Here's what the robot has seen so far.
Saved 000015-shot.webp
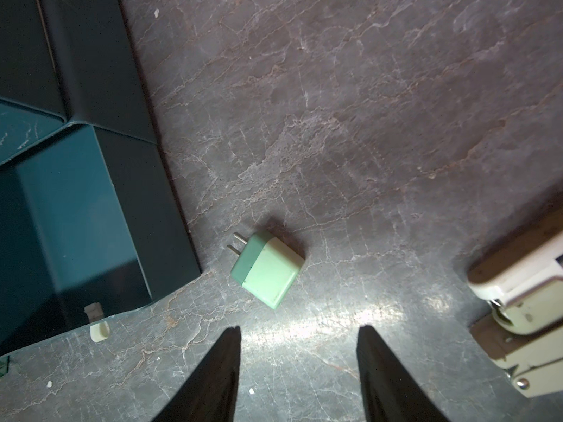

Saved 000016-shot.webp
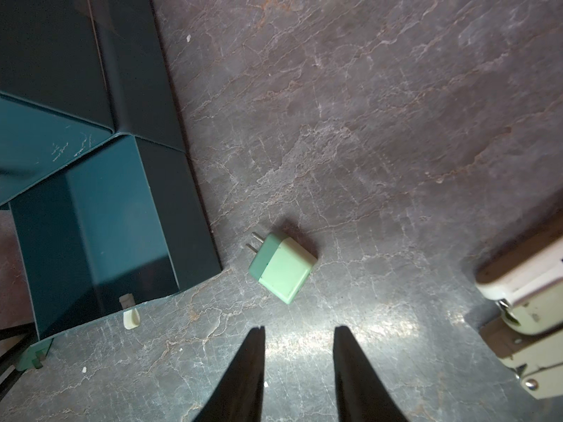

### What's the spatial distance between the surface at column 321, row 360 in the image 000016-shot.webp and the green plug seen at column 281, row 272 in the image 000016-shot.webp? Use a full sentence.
Measured in 3D, the distance from the surface at column 321, row 360 in the image 000016-shot.webp to the green plug seen at column 281, row 272 in the image 000016-shot.webp is 0.086 metres.

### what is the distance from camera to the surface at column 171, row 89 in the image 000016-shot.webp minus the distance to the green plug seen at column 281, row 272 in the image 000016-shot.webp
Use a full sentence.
The difference in camera distance, the surface at column 171, row 89 in the image 000016-shot.webp minus the green plug seen at column 281, row 272 in the image 000016-shot.webp, is 0.078 metres.

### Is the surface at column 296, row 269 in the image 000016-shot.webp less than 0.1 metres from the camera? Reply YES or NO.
NO.

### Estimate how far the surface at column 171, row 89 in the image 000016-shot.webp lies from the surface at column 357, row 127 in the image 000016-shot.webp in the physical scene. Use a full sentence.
The real-world distance between the surface at column 357, row 127 in the image 000016-shot.webp and the surface at column 171, row 89 in the image 000016-shot.webp is approximately 0.213 metres.

